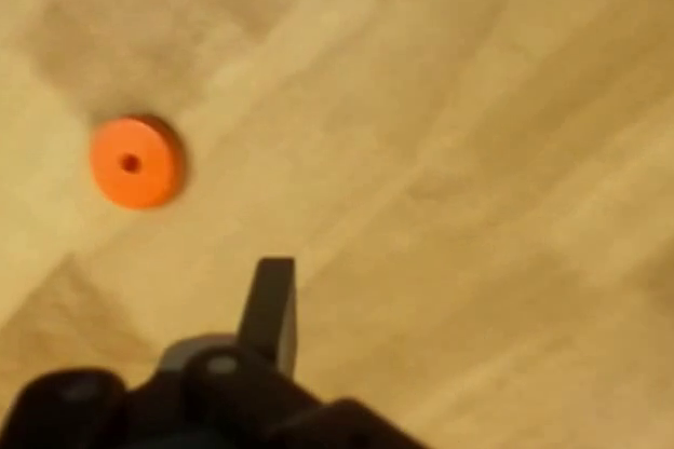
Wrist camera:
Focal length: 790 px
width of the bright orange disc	3.8 cm
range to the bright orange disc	31.0 cm
